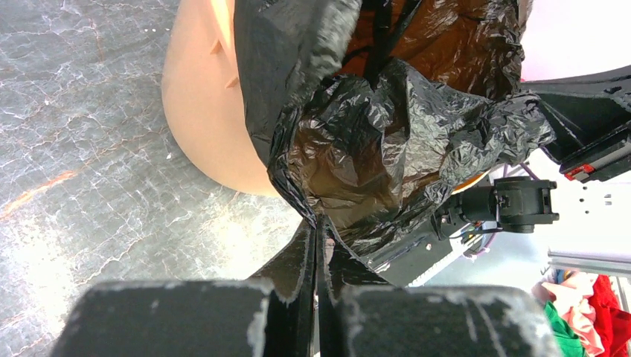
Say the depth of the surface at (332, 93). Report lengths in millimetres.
136 mm
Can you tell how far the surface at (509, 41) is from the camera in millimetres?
239 mm
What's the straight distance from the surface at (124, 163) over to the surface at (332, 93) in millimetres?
258 mm
